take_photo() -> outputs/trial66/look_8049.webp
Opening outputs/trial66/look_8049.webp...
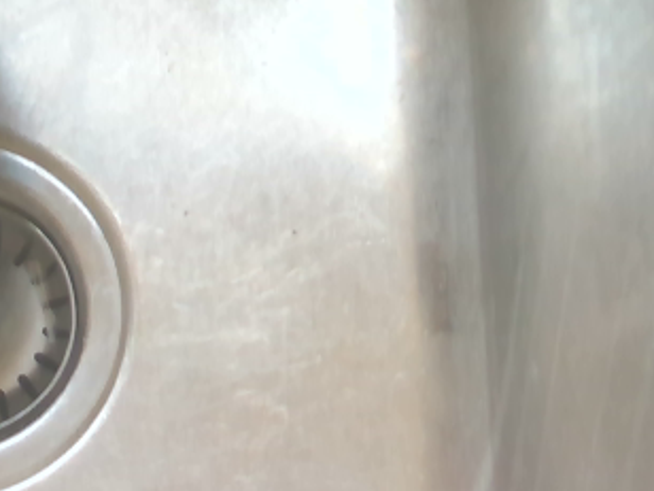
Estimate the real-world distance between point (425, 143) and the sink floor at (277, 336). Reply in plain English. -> Around 63 millimeters.
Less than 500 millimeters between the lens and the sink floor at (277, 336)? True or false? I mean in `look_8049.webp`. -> true
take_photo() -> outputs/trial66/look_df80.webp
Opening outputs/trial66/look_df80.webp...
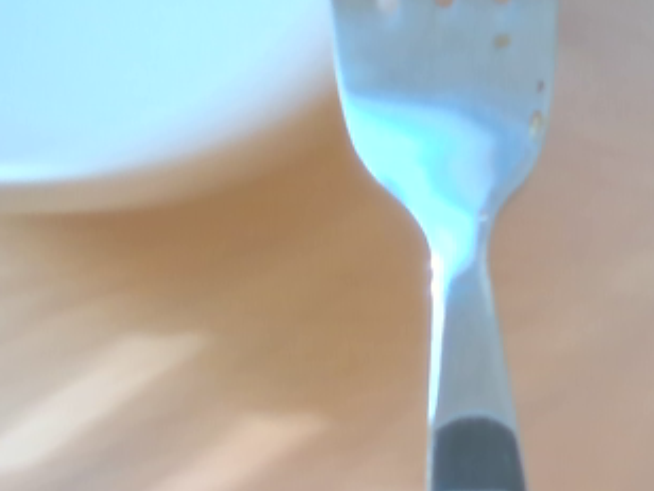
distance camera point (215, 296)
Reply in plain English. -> The depth is 309 millimeters.
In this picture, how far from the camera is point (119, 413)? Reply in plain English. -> Somewhere near 301 millimeters.
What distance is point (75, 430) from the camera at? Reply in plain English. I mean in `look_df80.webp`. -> Depth: 300 millimeters.
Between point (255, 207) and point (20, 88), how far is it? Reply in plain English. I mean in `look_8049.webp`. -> I'd say 70 millimeters.
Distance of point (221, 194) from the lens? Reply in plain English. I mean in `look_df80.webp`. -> Close to 316 millimeters.
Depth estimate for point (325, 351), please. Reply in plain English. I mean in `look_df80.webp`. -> 306 millimeters from the camera.
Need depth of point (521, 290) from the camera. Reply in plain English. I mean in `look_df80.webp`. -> Its depth is about 312 millimeters.
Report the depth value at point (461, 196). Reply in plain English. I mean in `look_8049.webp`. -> 332 millimeters from the camera.
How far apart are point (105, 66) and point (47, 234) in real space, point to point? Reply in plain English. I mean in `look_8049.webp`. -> Roughly 47 millimeters.
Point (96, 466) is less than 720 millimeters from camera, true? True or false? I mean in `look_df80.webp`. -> true
